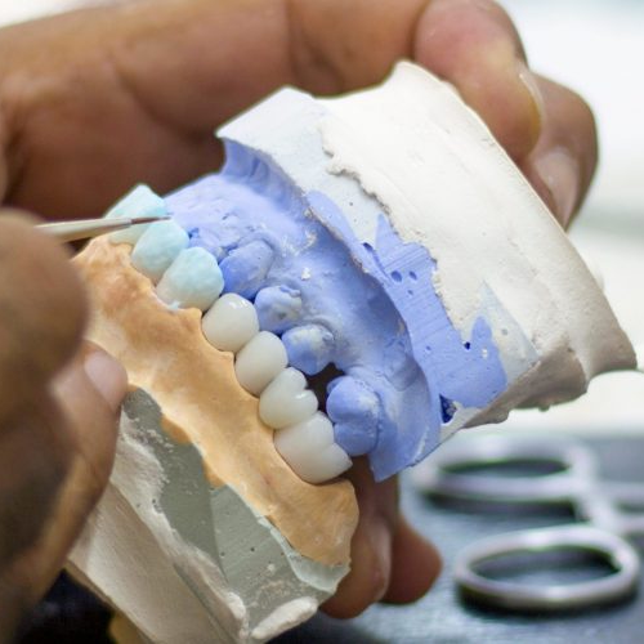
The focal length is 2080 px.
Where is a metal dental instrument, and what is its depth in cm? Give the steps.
Pixel: (90, 226)
Opposite edges: (37, 229), (168, 218)
Apparent size = sqrt((168 - 37)^2 + (229 - 218)^2) = 131 px
Physical size: about 1.7 cm
Distance from the camera = focal length * physical size / apparent size = 2080 * 1.7 / 131 = 27.0 cm
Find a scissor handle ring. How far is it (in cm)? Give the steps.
Pixel: (549, 591)
Opposite edges: (454, 573), (639, 567)
Apparent size = sqrt((639 - 454)^2 + (573 - 567)^2) = 185 px
Physical size: about 3.1 cm
Distance from the camera = focal length * physical size / apparent size = 2080 * 3.1 / 185 = 34.9 cm
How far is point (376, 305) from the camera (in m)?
0.30
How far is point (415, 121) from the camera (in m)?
0.30
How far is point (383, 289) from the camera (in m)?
0.29
